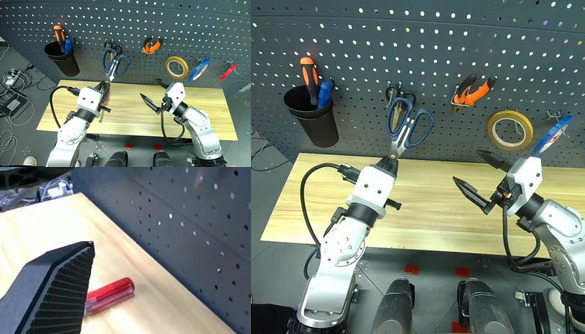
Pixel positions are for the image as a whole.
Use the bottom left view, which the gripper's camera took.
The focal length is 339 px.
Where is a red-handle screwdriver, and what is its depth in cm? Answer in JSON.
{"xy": [109, 293], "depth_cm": 40.9}
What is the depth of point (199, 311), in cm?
40.1
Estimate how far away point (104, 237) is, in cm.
53.0
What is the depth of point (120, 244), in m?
0.515
